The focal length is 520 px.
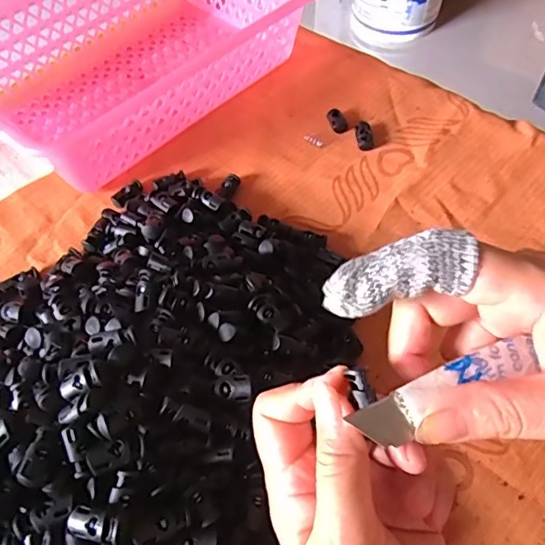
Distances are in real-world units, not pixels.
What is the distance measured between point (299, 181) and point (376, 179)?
0.208ft

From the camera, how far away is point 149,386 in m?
0.26

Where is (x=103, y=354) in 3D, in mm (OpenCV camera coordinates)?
(-93, 45, 281)

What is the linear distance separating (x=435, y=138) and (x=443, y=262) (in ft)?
1.00

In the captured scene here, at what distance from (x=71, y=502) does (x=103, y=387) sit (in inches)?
2.12

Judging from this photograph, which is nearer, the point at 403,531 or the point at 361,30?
the point at 403,531

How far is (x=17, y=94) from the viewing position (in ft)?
1.65

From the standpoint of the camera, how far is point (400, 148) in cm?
45.2

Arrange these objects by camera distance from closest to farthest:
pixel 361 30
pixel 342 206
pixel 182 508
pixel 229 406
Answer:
pixel 182 508
pixel 229 406
pixel 342 206
pixel 361 30

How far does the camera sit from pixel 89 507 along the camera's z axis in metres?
0.23

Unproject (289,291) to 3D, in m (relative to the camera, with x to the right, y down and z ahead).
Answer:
(0.011, 0.013, 0.340)

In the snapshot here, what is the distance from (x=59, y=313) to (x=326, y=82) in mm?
336

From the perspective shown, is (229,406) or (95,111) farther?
(95,111)

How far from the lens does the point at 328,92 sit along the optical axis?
1.629ft

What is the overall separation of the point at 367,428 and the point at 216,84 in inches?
13.84

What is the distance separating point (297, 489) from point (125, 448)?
0.300 feet

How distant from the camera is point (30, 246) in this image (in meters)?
0.40

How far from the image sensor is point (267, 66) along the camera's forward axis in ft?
1.62

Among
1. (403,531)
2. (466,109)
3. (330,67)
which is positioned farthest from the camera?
(330,67)

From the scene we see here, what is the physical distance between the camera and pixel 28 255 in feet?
1.30

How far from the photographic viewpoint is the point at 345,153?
44.9 centimetres

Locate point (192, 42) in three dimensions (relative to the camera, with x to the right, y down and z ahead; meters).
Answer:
(-0.083, -0.239, 0.547)

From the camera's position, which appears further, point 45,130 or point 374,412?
point 45,130
